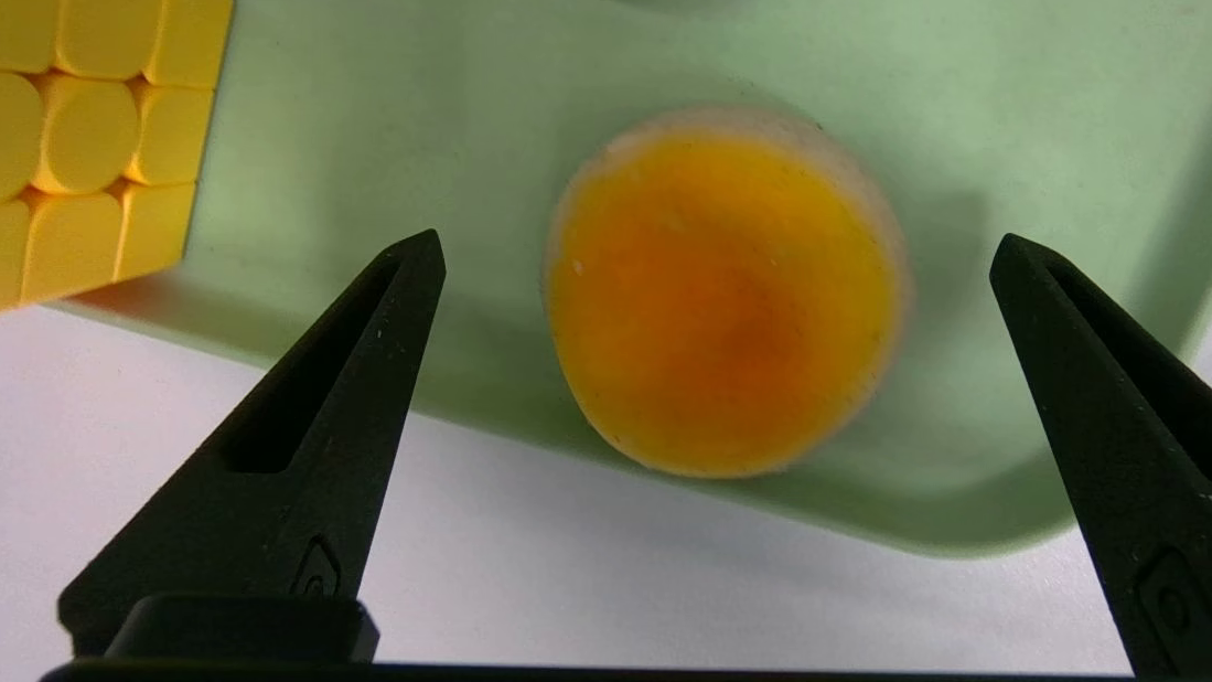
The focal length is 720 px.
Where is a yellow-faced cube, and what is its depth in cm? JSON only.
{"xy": [74, 109], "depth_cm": 10.6}
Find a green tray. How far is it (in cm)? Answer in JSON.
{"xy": [1044, 31], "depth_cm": 12.9}
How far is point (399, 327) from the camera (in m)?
0.108
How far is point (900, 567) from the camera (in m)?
0.155
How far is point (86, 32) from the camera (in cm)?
10.3
